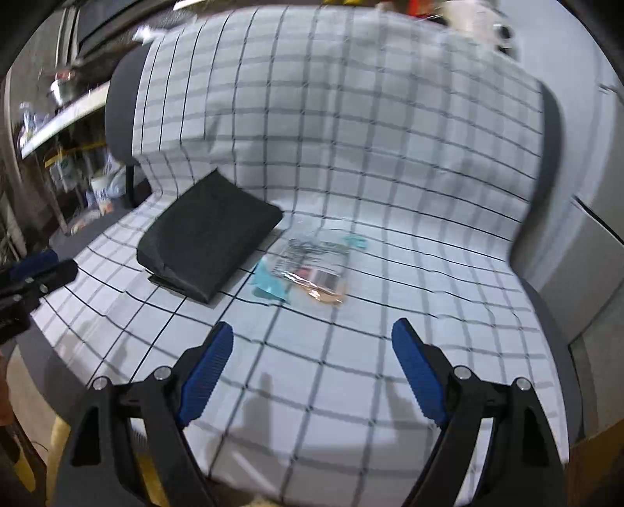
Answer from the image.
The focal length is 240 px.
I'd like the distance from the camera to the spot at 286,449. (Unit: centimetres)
Seen from the camera, the spot at 286,449 lies at a depth of 11.5 centimetres.

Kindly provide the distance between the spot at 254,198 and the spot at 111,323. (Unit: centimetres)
A string stretched from the spot at 254,198 to the spot at 111,323 would measure 21.6 centimetres.

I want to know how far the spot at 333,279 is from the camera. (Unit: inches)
The distance between the lens and the spot at 333,279 is 9.1 inches.

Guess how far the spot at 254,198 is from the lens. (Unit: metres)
Along the camera's viewing axis, the spot at 254,198 is 0.278 metres out.

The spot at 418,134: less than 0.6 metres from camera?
Yes

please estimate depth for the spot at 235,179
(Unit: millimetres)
The range from the camera to the spot at 235,179 is 328 millimetres.

